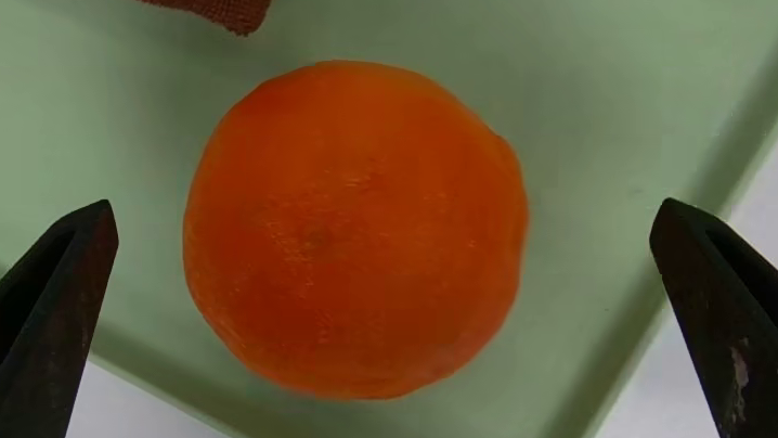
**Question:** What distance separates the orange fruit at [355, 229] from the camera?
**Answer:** 12 cm

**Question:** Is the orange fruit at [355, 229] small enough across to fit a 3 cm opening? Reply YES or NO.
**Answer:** NO

